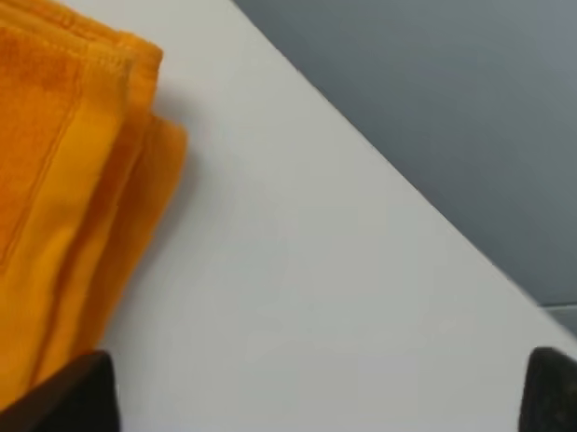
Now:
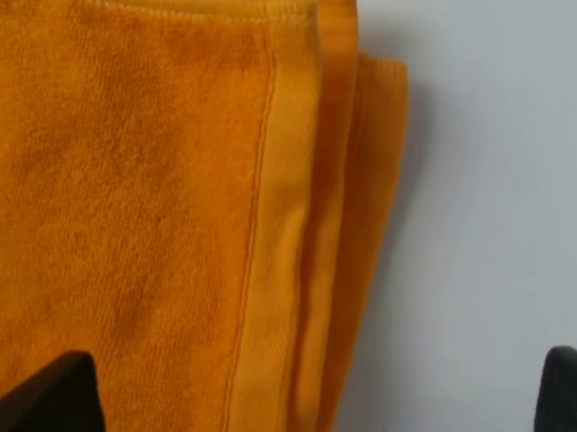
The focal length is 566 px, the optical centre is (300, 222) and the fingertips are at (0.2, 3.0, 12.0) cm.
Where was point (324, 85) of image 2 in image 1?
[121, 130]
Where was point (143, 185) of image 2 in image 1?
out of view
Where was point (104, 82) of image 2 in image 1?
out of view
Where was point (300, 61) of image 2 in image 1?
[106, 103]
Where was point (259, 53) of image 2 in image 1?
[67, 81]
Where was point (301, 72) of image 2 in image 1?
[104, 112]
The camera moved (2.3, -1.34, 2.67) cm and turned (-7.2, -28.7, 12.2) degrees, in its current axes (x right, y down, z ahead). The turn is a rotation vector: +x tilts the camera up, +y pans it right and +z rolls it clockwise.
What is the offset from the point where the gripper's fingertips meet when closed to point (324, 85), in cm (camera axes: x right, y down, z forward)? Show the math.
Same point in image 1: (121, 130)
Lens distortion: small
Without the rotation = (121, 130) rotated by (7.2, 28.7, -12.2) degrees = (386, 69)
Shift in x = 386 - 324 = 62 px
Pixels from centre = 386 - 300 = 86 px
Depth = (focal length · move right - pixels from centre · move ahead) / shift = (566 · 2.3 - 86 · 2.67) / 62 = (1301.8 - 229.62) / 62 = 1072.18 / 62 = 17.3 cm
Right of the camera = (x - centre x) · depth / focal length = (324 - 300) · 17.3 / 566 = 0.7 cm
Down from the camera = (y - centre y) · depth / focal length = (85 - 222) · 17.3 / 566 = -4.2 cm
Offset = (right, down, depth) - fingertips = (0.7, -4.2, 17.3) - (0.2, 3.0, 12.0) = (0.5, -7.2, 5.3) cm
Between the fingers? no
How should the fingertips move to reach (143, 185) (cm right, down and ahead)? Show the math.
Same point in image 1: out of view, so can't triangulate
Depth by eye ≈ 18.9 cm
Right of the camera = (x - centre x) · depth / focal length = (143 - 300) · 18.9 / 566 = -5.2 cm
Down from the camera = (y - centre y) · depth / focal length = (185 - 222) · 18.9 / 566 = -1.2 cm
Offset = (right, down, depth) - fingertips = (-5.2, -1.2, 18.9) - (0.2, 3.0, 12.0) = (-5.4, -4.2, 6.9) cm
Between the fingers? no
